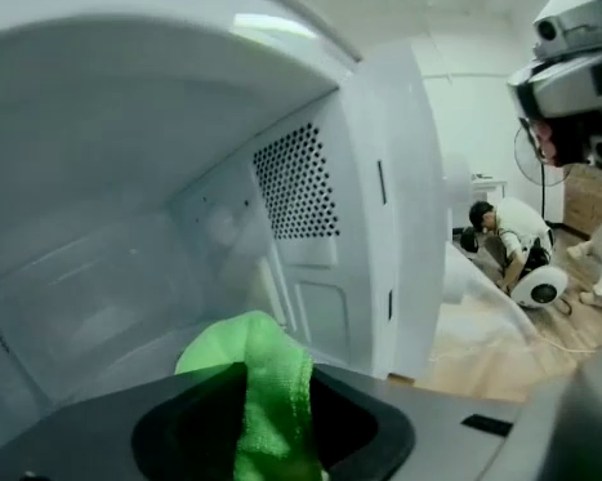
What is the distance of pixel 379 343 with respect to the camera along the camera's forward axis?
0.369 feet

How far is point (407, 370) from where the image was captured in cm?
14.5

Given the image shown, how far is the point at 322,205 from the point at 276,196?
0.106 ft

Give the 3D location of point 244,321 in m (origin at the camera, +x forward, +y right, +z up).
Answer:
(0.103, -0.032, -0.047)

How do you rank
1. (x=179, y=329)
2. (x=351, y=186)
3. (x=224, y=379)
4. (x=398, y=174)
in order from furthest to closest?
1. (x=179, y=329)
2. (x=398, y=174)
3. (x=351, y=186)
4. (x=224, y=379)

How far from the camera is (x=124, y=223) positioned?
20.3 cm

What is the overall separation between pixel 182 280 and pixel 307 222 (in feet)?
0.800

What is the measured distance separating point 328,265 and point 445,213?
0.249ft

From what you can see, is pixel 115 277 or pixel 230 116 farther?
pixel 115 277

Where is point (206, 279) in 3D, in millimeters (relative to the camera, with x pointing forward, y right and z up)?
(232, -123, -50)

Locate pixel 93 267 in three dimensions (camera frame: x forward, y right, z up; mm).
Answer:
(171, -273, -28)

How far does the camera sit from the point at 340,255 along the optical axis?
0.348 feet

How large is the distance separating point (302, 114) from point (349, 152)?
3.1cm

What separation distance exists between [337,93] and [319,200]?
52 mm

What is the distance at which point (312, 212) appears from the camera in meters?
0.107

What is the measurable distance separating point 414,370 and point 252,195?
7.81 inches

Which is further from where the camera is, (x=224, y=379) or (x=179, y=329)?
(x=179, y=329)

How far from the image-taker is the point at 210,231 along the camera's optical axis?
0.607ft

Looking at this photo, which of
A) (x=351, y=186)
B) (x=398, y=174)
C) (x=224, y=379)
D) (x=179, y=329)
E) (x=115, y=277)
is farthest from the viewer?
(x=179, y=329)

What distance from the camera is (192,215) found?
199 millimetres

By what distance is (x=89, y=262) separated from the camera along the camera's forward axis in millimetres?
167

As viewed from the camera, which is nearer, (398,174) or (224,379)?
(224,379)

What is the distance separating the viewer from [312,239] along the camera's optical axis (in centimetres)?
11.3
